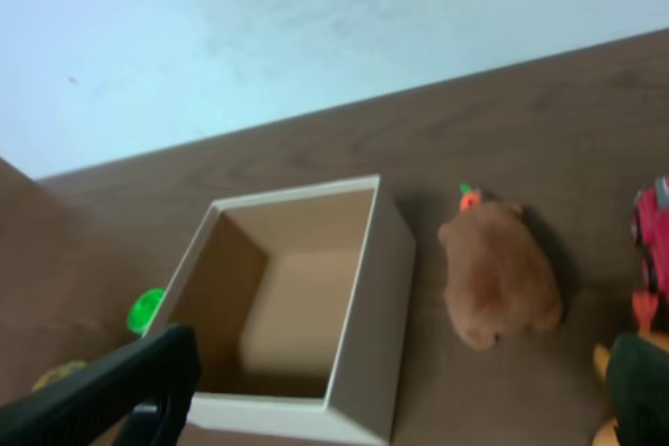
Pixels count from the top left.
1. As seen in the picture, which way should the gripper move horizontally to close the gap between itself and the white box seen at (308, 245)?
Left.
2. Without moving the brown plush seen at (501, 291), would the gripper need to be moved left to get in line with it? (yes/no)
No.
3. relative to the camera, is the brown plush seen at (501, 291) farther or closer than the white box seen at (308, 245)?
Closer.
